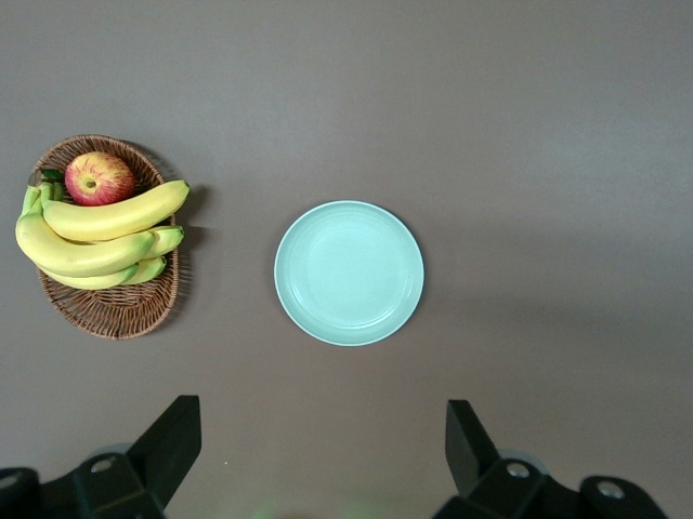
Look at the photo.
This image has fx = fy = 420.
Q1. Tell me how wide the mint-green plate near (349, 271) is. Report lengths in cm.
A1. 20.1

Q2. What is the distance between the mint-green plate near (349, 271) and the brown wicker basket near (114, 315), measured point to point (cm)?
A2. 34.8

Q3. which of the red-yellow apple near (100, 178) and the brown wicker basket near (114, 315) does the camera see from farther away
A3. brown wicker basket

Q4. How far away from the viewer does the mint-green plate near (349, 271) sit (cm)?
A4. 57.8

